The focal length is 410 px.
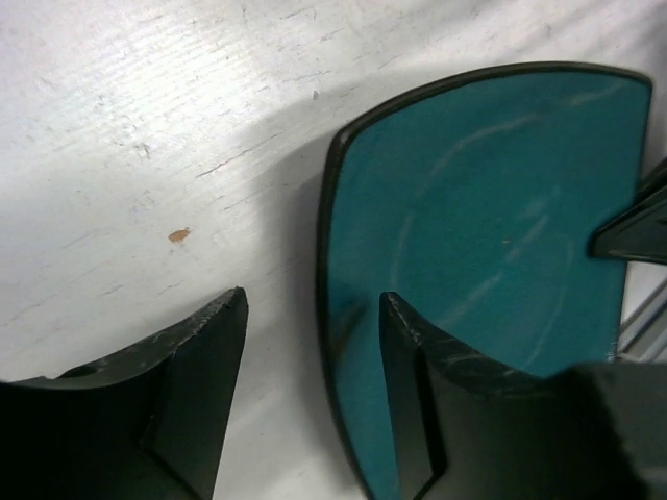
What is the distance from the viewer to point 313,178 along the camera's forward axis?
158 millimetres

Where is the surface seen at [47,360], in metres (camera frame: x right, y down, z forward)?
(-0.087, 0.034, 0.127)

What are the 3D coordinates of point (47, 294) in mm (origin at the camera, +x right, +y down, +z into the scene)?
(-85, 12, 124)

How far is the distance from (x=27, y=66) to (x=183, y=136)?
0.044m

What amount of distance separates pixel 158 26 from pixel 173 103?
2.3 cm

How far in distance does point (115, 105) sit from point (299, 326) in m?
0.101

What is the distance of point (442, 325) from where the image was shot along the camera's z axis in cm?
18.6

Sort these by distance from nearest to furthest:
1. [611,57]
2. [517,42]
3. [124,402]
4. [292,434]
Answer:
[124,402]
[292,434]
[517,42]
[611,57]

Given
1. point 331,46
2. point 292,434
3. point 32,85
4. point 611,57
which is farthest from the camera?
point 611,57

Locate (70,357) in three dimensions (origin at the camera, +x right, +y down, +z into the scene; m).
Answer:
(-0.082, 0.033, 0.130)

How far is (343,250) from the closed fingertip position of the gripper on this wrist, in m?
0.022

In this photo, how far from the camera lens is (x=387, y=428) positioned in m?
0.167

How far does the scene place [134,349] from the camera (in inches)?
3.56

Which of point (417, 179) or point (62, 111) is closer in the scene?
point (62, 111)

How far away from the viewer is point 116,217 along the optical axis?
12.9cm

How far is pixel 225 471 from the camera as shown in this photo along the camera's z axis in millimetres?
162

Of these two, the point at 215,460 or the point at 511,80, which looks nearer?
the point at 215,460

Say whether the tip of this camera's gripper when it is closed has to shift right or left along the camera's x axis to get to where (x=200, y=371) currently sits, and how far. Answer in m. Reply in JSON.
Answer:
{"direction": "left", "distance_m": 0.026}

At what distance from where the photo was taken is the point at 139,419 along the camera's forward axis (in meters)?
0.070

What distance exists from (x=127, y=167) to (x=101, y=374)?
3.02 inches

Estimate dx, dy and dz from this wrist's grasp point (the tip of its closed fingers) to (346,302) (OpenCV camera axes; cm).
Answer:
(1.3, 0.2, 0.8)

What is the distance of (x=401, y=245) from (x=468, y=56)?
9.2 cm

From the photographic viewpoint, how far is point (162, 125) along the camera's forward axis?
0.131 m

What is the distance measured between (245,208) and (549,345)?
0.182 m

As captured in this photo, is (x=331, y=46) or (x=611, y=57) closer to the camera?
(x=331, y=46)

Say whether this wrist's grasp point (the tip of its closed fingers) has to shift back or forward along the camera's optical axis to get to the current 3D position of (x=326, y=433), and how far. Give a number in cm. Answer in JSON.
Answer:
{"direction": "forward", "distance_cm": 3.3}

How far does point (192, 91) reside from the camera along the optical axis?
0.435 feet
